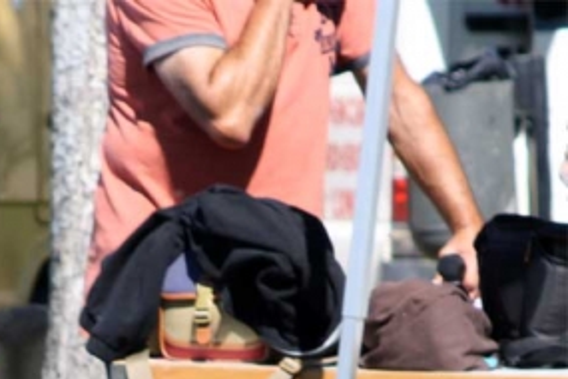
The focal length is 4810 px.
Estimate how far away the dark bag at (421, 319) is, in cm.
1225.0
